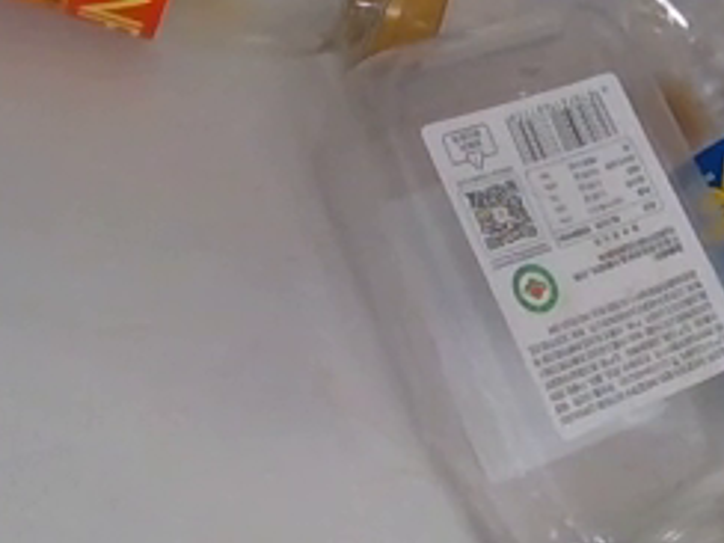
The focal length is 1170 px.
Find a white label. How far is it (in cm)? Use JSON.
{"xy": [618, 313], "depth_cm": 28.9}
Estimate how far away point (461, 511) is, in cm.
30.7
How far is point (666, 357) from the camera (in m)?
0.287
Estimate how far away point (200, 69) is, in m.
0.332
